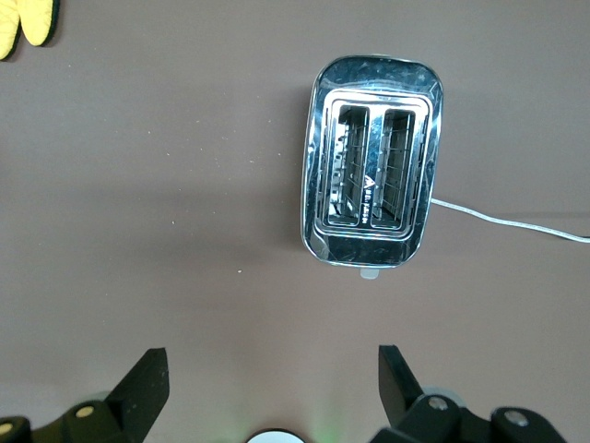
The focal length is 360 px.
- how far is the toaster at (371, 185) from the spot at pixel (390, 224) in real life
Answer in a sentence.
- It's about 6.0 centimeters.
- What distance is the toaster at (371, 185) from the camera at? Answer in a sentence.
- That's 42.1 centimeters.
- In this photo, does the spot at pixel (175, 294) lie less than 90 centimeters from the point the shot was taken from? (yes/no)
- Yes.
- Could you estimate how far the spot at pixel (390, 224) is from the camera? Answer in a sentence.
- Its depth is about 44.5 centimeters.
